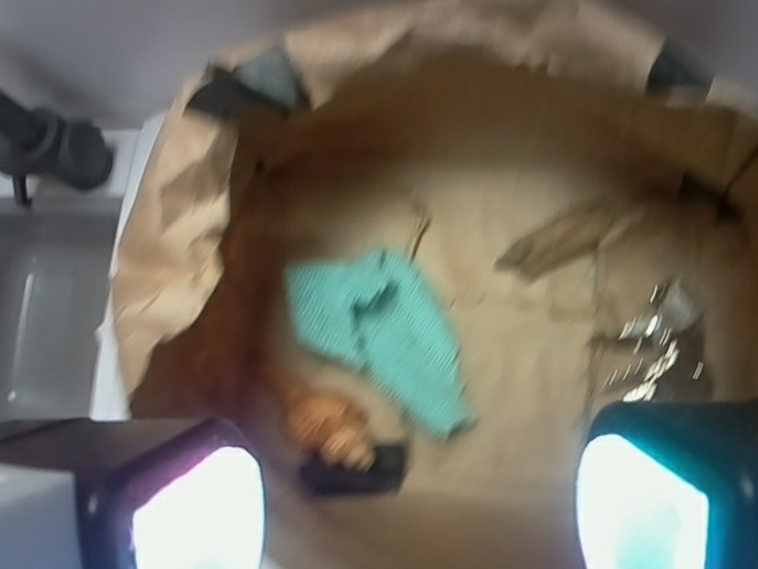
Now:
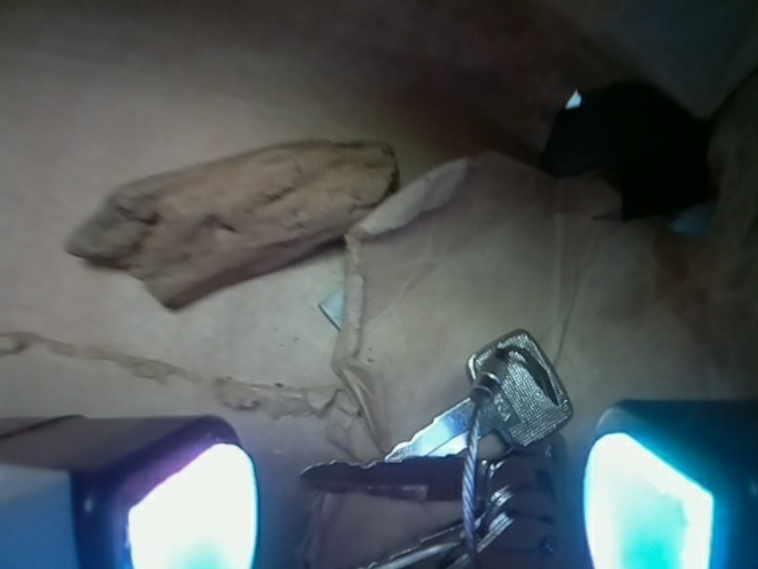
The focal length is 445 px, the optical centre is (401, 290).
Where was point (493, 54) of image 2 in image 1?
[649, 154]
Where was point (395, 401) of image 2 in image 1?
[621, 311]
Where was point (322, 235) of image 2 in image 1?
[586, 247]
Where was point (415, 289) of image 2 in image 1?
[624, 264]
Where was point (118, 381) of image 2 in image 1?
[515, 309]
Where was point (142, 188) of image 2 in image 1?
[524, 240]
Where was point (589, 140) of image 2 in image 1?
[700, 187]
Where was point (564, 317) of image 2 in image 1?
[697, 269]
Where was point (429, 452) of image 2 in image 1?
[638, 330]
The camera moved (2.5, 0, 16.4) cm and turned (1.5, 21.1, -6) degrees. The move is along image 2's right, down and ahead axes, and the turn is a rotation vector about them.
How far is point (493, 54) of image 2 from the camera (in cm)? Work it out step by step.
Match in image 1: (649, 154)
Lens distortion: too large to triangulate
Depth ≈ 10.7 cm
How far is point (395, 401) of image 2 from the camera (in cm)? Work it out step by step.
Match in image 1: (621, 311)
Lens distortion: small
Without the rotation = (621, 311) rotated by (-1.5, -21.1, 6) degrees = (439, 333)
Shift in y = 333 - 401 = -68 px
Pixels from centre = 333 - 290 = 43 px
Depth = (focal length · move down - pixels from centre · move ahead) / shift = (445 · 0 - 43 · 16.4) / (-68) = (0 - 705.2) / (-68) = -705.2 / (-68) = 10.4 cm
